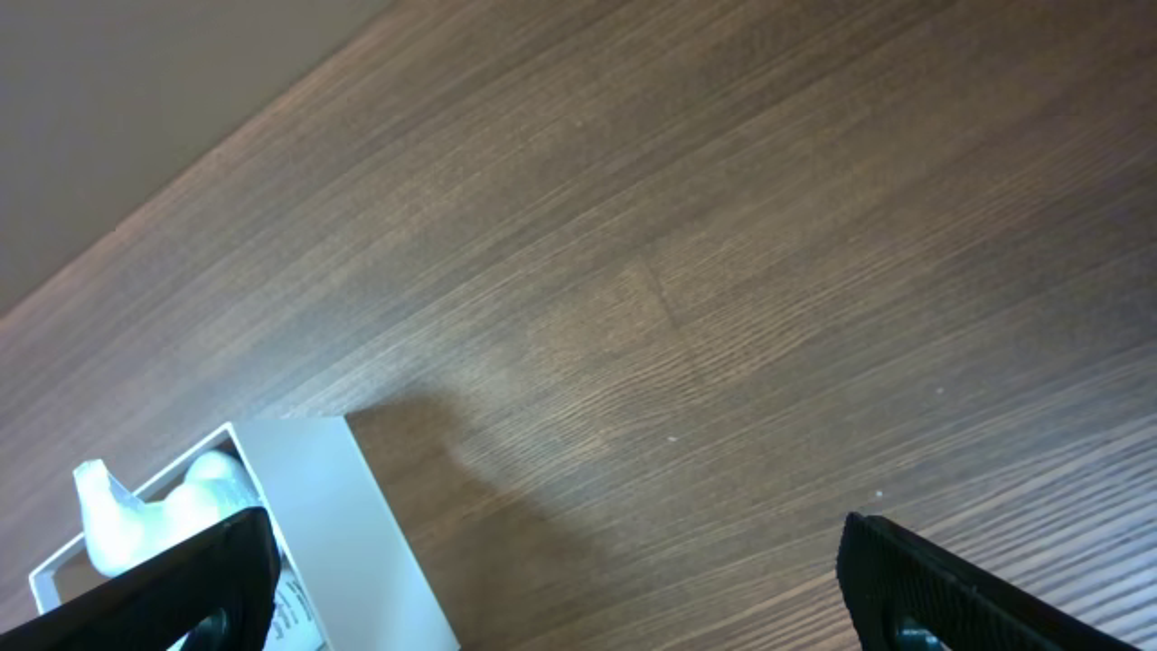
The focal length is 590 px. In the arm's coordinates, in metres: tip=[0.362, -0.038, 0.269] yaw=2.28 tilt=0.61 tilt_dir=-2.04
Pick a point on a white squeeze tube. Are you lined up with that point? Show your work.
White squeeze tube: pixel (134, 527)
Spot straight below the gripper: (691, 439)
Error right in the picture: about -0.249 m
Error up in the picture: about -0.039 m
Picture right, in the arm's axes = (cos(yaw), sin(yaw)) = (cos(2.28), sin(2.28)) = (-0.651, 0.759)
Picture up, in the arm's axes = (-sin(yaw), cos(yaw)) = (-0.759, -0.651)
Move = error right * picture right + error up * picture up = -0.249 * (-0.651, 0.759) + (-0.039) * (-0.759, -0.651) = (0.192, -0.164) m
New position = tip + move = (0.362, -0.038) + (0.192, -0.164) = (0.554, -0.202) m
Length of the move = sqrt(0.192^2 + (-0.164)^2) = 0.253 m
Lined up (within 0.02 m)? 0.253 >= 0.02, so no
